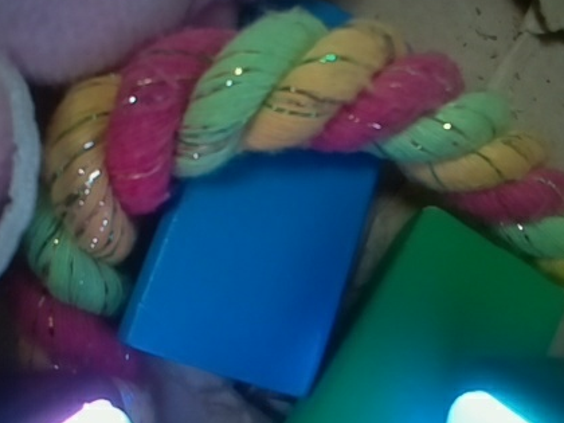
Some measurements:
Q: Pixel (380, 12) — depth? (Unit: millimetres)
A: 103
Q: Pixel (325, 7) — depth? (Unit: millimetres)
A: 81
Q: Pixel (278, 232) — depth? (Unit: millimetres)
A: 71
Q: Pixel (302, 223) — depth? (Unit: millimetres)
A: 73
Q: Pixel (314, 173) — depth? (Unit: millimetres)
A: 74
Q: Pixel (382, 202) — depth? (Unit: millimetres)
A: 93
